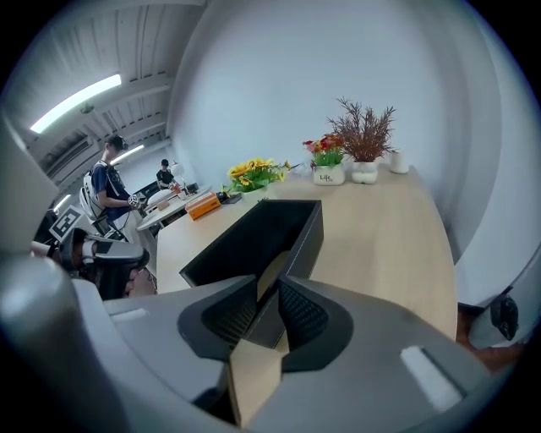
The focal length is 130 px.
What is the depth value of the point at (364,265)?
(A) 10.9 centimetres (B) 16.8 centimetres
B
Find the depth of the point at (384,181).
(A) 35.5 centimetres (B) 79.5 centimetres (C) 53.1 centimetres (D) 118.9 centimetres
A
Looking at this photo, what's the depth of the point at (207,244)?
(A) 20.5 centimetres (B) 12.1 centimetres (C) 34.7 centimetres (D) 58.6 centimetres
C
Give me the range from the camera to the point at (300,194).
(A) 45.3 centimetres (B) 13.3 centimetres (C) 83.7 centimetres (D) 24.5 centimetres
A
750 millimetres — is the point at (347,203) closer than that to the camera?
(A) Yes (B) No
A
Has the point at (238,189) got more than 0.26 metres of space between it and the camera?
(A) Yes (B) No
A
